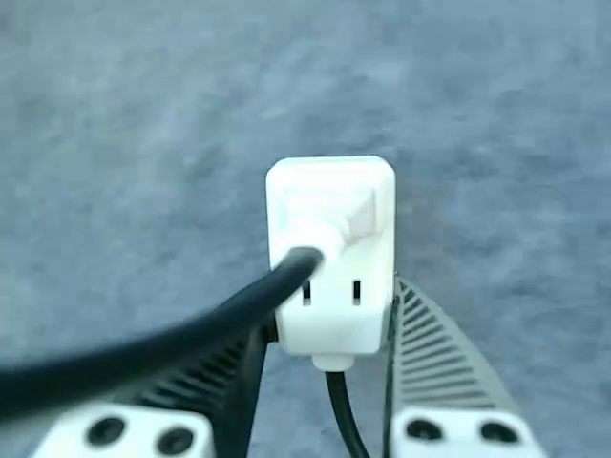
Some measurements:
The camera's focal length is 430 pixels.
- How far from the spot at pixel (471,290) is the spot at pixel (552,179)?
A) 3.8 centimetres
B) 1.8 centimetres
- A) 3.8 centimetres
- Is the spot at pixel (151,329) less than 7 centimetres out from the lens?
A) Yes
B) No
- B) No
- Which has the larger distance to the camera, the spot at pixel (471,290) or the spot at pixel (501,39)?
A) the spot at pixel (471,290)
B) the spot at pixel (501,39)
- A) the spot at pixel (471,290)
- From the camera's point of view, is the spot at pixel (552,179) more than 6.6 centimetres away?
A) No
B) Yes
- B) Yes
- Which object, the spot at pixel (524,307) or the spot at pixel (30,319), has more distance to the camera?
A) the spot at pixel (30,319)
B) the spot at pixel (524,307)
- A) the spot at pixel (30,319)
